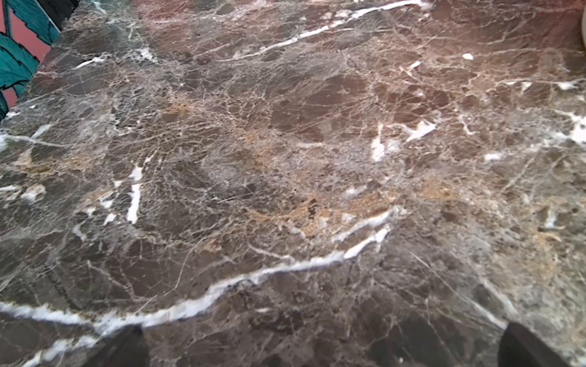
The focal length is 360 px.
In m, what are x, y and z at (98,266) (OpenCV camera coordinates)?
(-0.102, 0.040, 0.206)

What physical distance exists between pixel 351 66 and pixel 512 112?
10.8cm

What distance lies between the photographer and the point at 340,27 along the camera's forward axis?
0.28 m

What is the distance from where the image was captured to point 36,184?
0.25 metres

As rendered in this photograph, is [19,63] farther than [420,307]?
Yes

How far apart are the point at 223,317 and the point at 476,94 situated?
188 millimetres

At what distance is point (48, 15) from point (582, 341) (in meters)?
0.52

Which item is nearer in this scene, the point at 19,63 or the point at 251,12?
the point at 251,12

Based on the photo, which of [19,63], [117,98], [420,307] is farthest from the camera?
[19,63]

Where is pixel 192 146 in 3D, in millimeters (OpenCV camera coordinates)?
(-64, -24, 238)

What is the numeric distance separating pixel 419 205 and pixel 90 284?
0.574 ft

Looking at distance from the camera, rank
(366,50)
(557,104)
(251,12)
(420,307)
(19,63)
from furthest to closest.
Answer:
(19,63) → (251,12) → (366,50) → (557,104) → (420,307)

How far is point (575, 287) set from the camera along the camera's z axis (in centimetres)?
15.1

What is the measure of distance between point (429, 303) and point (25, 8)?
0.47 metres

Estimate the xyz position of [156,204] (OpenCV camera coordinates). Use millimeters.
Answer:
(-79, 10, 220)

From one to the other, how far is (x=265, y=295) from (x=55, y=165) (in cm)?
17.5

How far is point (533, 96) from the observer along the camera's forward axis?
205 mm

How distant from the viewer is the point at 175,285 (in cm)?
19.1

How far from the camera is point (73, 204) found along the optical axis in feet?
0.76

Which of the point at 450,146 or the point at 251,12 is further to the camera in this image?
the point at 251,12

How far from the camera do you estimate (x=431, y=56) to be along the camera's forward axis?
0.783ft

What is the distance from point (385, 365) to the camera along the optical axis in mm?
154

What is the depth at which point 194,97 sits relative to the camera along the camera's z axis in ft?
0.86
